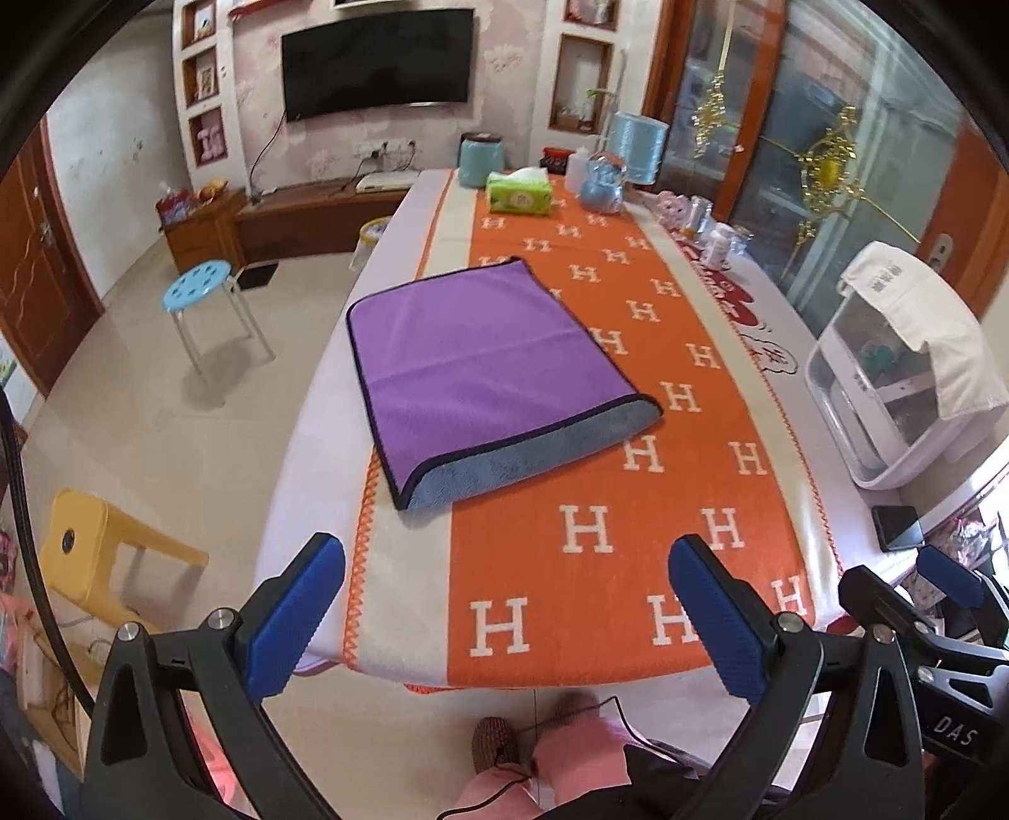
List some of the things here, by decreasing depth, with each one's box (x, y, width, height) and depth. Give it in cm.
1. blue round stool: [162, 260, 114, 122], 102.0 cm
2. white bottle: [564, 147, 26, 48], 83.3 cm
3. pink plush toy: [658, 192, 31, 40], 79.3 cm
4. blue glass pitcher: [579, 152, 48, 62], 76.5 cm
5. teal canister: [458, 132, 47, 57], 76.0 cm
6. green tissue pack: [486, 168, 66, 48], 70.4 cm
7. white bottle: [701, 223, 30, 48], 67.7 cm
8. purple microfiber towel: [347, 258, 315, 252], 42.6 cm
9. orange tablecloth: [342, 180, 495, 507], 30.7 cm

